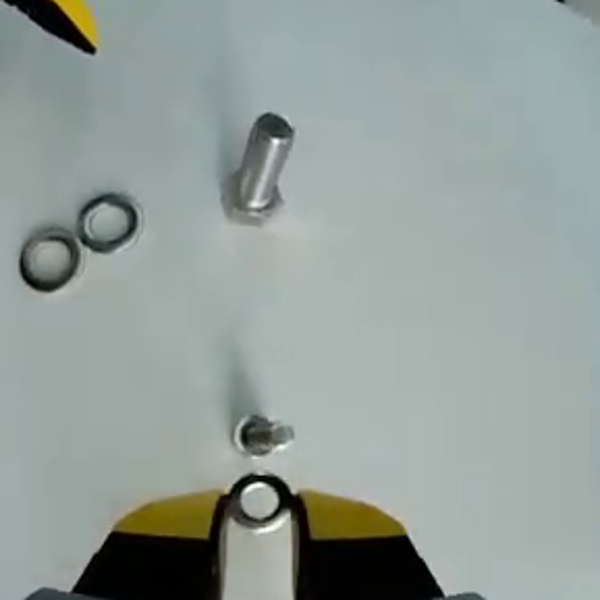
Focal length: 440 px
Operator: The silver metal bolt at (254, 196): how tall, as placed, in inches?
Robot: It stands 2.6 inches high.
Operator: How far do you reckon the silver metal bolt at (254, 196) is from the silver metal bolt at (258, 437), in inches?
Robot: About 4.7 inches apart.
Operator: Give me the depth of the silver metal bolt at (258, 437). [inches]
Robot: Around 7.4 inches.
